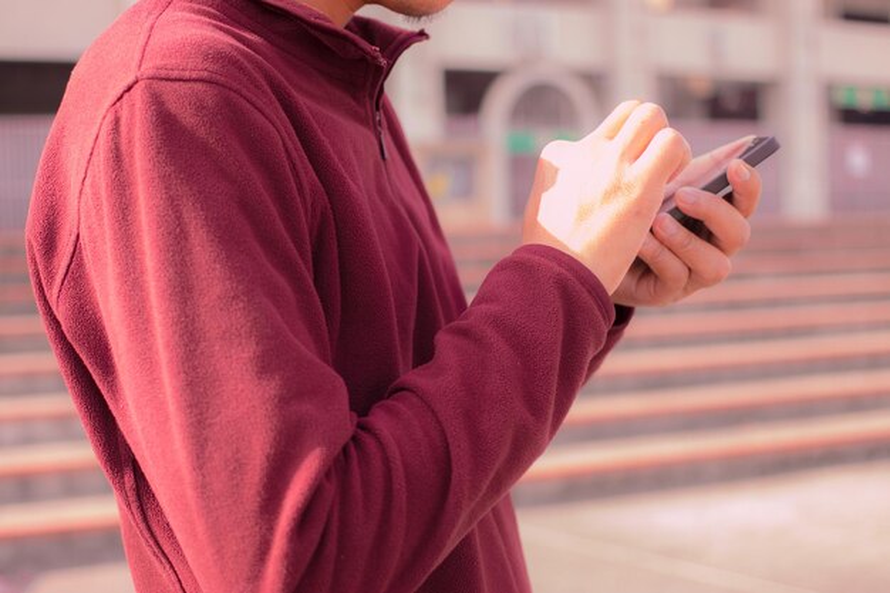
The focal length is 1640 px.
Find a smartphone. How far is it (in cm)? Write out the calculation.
Position in the image: (722, 181)
Edges: (677, 221), (772, 137)
Apparent size = sqrt((772 - 677)^2 + (221 - 137)^2) = 127 px
True size ≈ 9.5 cm
Depth = focal length * true size / apparent size = 1640 * 9.5 / 127 = 122.7 cm
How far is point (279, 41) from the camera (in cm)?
108.7
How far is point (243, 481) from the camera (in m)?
0.931
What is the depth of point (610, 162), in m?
1.096
